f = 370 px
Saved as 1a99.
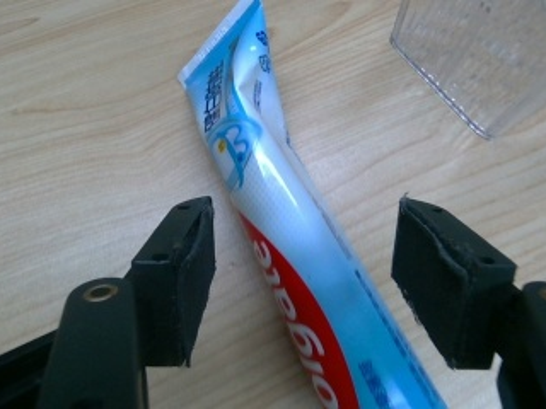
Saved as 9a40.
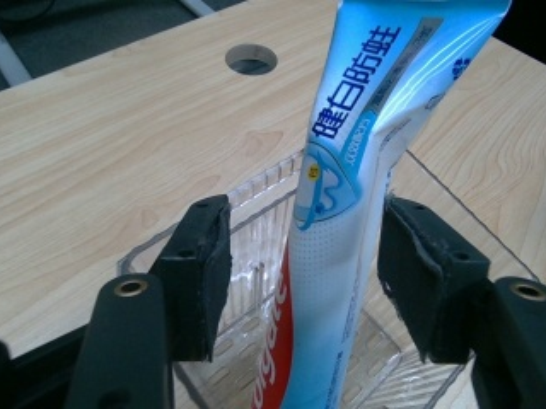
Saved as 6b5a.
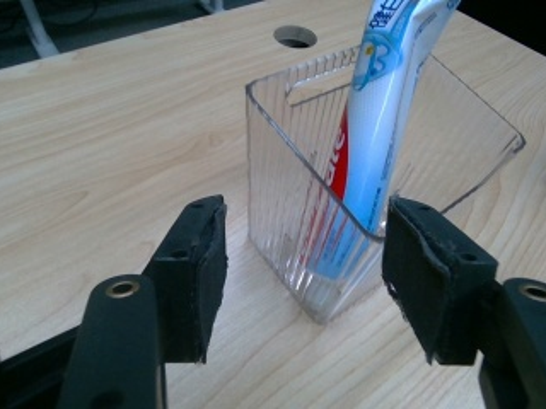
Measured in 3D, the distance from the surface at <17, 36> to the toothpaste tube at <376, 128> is 1.712 m.
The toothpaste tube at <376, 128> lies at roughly 0.181 m from the camera.
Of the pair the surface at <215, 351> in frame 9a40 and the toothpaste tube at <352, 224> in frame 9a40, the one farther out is the surface at <215, 351> in frame 9a40.
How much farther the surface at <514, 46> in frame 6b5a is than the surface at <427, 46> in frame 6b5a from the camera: 0.274 m.
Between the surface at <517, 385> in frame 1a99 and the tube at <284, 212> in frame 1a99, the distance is 0.079 m.
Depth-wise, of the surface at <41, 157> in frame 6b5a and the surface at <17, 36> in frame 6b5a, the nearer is the surface at <41, 157> in frame 6b5a.
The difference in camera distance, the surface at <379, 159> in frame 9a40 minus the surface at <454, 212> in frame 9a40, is -0.023 m.
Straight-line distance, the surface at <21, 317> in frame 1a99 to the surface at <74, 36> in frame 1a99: 0.147 m.
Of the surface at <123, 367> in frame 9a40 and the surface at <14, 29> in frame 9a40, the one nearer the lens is the surface at <123, 367> in frame 9a40.
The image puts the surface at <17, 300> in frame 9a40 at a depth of 0.207 m.
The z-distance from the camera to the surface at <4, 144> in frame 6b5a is 0.276 m.
